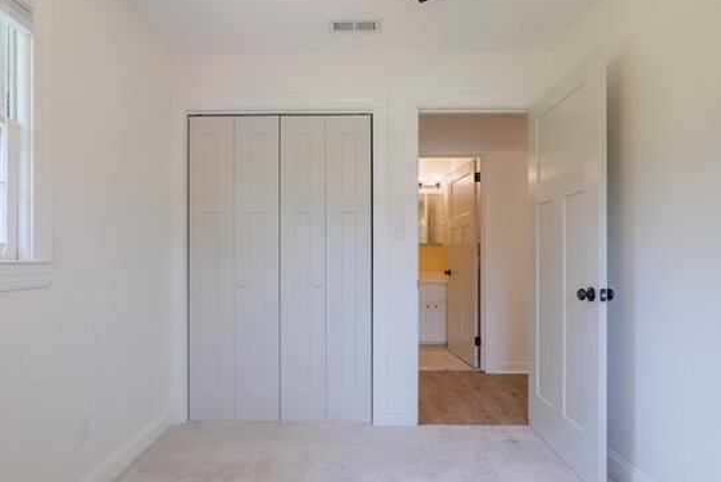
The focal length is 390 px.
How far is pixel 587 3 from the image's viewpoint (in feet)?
6.93

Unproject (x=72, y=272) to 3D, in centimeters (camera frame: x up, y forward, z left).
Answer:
(-13, 156, 120)

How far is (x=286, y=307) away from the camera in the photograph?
2.50m

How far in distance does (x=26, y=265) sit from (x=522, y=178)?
371 cm

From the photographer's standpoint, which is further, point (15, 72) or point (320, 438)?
point (320, 438)

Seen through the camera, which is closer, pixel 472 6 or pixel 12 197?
pixel 12 197

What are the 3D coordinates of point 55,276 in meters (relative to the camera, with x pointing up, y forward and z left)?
(-0.14, 1.47, 1.20)

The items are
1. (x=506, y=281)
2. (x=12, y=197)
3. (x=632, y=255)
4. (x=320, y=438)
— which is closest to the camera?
(x=12, y=197)

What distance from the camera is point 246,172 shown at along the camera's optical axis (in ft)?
8.22

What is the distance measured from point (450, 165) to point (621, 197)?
2.86 m

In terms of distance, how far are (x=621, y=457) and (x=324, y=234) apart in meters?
1.92

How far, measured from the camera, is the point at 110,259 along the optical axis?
181cm

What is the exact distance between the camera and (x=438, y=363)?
394 cm

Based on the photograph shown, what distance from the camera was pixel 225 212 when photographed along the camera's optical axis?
8.19 ft

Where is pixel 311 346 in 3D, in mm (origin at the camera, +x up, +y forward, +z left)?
(-683, 2492, 325)

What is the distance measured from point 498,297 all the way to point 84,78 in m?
3.42

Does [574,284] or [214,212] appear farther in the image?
[214,212]

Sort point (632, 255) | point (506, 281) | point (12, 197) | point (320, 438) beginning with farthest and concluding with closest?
point (506, 281)
point (320, 438)
point (632, 255)
point (12, 197)

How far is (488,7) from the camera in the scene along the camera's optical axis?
2115 millimetres

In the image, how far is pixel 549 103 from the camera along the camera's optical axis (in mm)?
2263

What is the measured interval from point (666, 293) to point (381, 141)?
165 centimetres

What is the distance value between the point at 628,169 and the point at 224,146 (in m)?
2.23

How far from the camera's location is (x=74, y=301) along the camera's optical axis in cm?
156
